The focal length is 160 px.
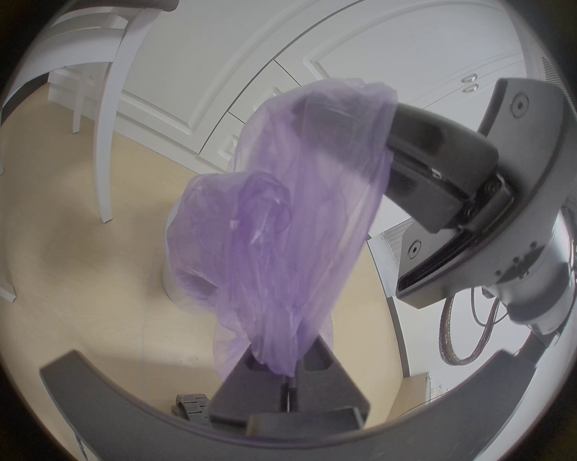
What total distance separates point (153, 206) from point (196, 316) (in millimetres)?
317

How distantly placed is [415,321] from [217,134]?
2.460 m

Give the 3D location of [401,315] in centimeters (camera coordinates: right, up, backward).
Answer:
(144.0, -106.6, -155.4)

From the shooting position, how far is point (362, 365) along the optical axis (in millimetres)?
714

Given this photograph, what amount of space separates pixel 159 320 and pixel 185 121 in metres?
0.525

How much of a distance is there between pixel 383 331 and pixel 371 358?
0.542m

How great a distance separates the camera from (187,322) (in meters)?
0.294

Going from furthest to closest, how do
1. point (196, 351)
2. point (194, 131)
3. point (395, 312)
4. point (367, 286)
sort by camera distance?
point (395, 312)
point (367, 286)
point (194, 131)
point (196, 351)

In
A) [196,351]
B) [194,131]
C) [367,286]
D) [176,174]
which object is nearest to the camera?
[196,351]

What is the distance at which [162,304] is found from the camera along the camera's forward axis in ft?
0.887

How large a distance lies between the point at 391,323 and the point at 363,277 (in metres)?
0.869

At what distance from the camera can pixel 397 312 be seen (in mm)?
1610

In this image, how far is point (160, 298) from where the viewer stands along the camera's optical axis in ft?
0.896

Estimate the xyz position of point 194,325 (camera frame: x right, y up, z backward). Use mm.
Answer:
(-223, -225, -302)

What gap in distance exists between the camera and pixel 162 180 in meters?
0.395

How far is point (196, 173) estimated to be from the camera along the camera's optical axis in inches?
20.15

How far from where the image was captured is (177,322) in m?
0.277

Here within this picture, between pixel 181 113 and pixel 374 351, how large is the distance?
5.551ft

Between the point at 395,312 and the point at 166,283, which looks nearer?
the point at 166,283

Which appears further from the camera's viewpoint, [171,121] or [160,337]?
[171,121]

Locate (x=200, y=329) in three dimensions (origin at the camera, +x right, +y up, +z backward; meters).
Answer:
(-0.212, -0.236, -0.307)

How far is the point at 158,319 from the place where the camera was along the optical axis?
0.817 ft
